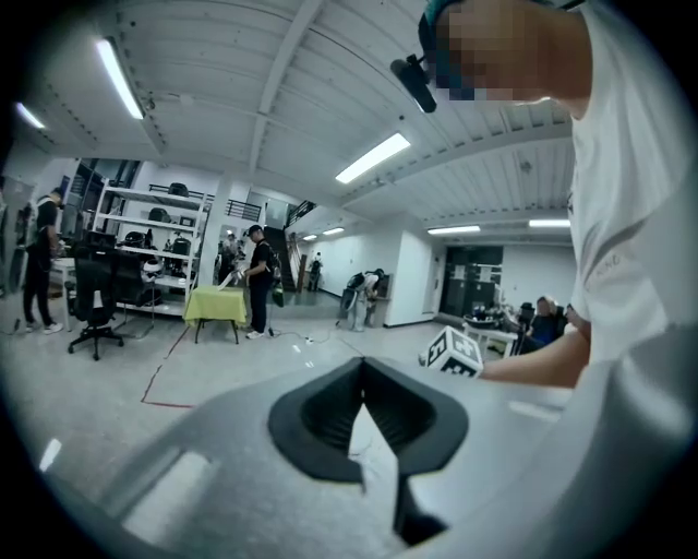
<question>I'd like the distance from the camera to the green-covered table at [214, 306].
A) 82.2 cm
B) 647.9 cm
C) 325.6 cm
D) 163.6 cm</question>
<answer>D</answer>
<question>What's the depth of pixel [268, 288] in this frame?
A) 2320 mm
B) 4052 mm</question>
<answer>A</answer>
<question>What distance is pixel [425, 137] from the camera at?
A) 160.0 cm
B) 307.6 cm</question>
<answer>A</answer>
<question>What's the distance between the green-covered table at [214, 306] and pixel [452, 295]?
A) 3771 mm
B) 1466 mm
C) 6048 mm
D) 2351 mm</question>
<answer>C</answer>
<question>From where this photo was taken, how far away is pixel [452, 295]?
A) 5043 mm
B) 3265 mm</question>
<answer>A</answer>
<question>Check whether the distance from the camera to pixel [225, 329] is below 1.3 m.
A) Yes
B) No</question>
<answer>B</answer>
